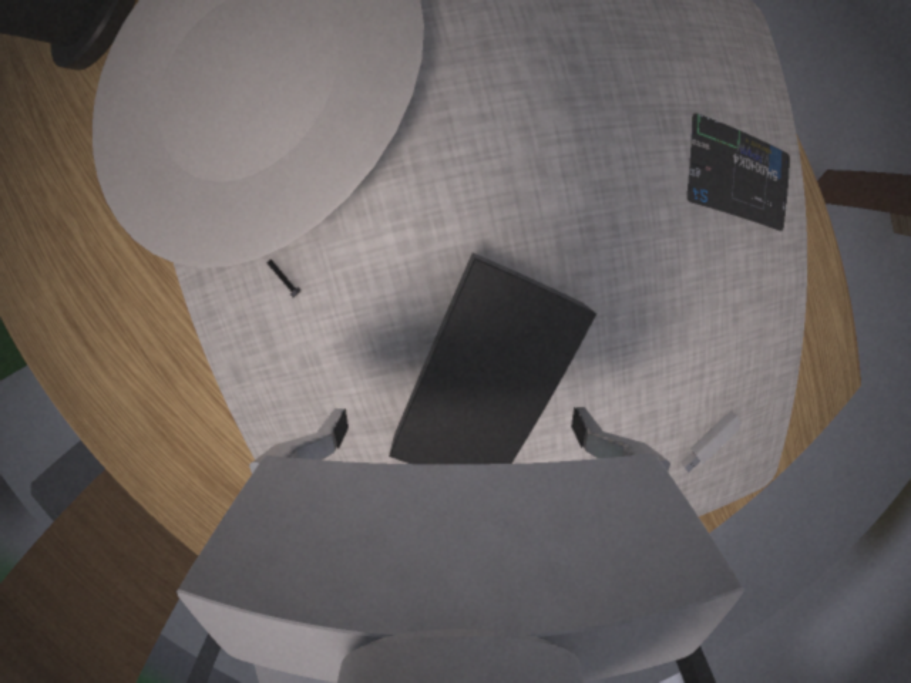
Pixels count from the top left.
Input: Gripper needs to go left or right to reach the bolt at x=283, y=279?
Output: left
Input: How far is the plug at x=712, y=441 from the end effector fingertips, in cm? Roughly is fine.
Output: 19 cm
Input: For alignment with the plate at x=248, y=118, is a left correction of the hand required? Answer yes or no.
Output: yes
